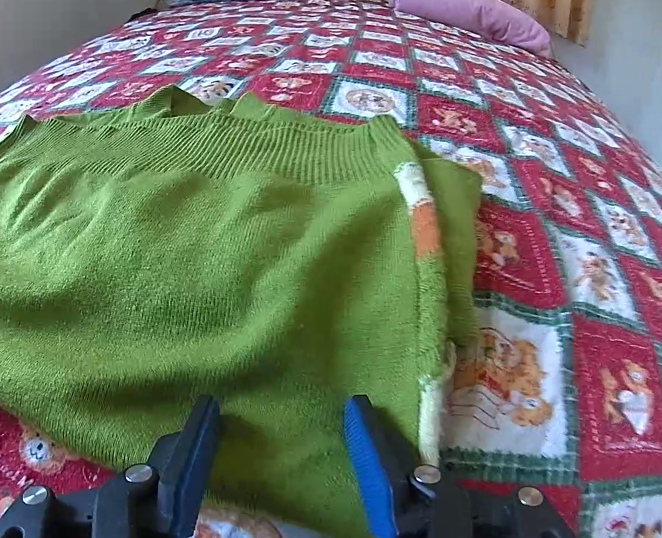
depth reading for point (450, 119): 13 inches.
direct distance point (253, 527)–point (474, 525): 3 inches.
point (275, 488) z distance from camera: 4 inches.
point (253, 527) observed depth: 4 inches.
camera range to point (296, 271): 5 inches.
estimated 3D distance, point (450, 119) to point (275, 488): 14 inches.
estimated 3D distance, point (389, 454) to point (296, 271): 3 inches.
